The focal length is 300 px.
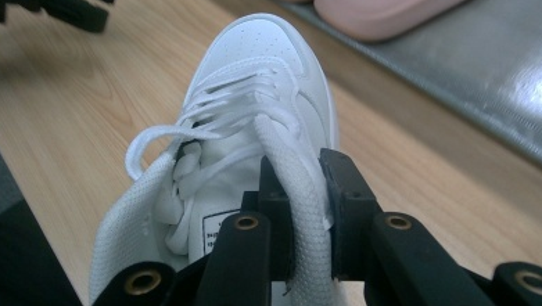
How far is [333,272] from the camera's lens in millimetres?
79

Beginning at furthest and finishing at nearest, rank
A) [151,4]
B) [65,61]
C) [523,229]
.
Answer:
1. [151,4]
2. [65,61]
3. [523,229]

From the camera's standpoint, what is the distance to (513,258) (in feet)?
0.631

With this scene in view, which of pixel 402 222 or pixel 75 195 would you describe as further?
pixel 75 195

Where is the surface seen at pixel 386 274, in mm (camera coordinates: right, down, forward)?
(25, 27, 64)

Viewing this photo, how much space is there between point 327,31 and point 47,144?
279 mm

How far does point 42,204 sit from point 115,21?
21.3 centimetres

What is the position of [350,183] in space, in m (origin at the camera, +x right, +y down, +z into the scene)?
(0.022, 0.009, 0.084)

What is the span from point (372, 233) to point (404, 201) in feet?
0.539

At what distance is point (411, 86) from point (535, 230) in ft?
0.465

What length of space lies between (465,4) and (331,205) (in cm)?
33.5

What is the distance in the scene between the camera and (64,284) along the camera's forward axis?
276 millimetres

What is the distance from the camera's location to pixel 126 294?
5.3 cm

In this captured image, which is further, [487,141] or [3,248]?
[3,248]

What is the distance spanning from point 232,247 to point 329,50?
26.9 cm

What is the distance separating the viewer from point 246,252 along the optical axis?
0.200ft

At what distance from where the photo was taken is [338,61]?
0.938 ft

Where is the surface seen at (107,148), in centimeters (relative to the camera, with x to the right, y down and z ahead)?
(-13.9, -0.3, 25.9)

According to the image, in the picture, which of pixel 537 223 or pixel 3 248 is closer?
pixel 537 223

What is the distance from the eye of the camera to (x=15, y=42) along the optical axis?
0.336 m

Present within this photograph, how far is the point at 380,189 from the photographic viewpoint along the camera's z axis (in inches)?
8.75

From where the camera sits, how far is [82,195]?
0.239m

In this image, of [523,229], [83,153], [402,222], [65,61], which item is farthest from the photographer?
[65,61]
